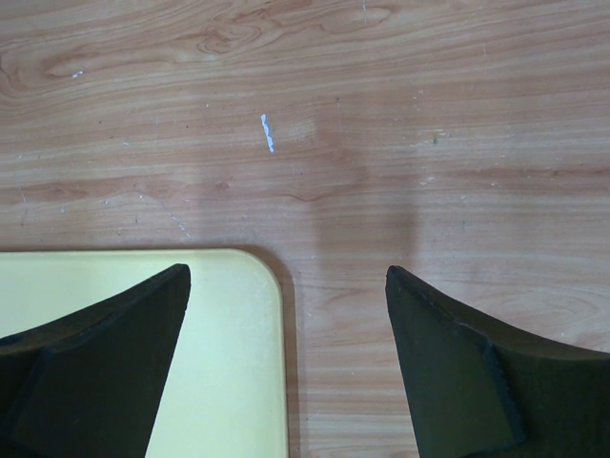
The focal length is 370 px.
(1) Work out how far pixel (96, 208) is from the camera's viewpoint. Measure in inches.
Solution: 10.9 in
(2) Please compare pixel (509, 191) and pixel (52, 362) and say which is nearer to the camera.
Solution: pixel (52, 362)
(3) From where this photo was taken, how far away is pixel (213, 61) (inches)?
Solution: 10.0 in
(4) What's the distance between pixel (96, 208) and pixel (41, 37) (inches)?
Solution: 5.4 in
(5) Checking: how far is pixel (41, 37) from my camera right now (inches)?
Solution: 11.0 in
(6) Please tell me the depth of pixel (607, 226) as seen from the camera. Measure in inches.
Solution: 8.3 in
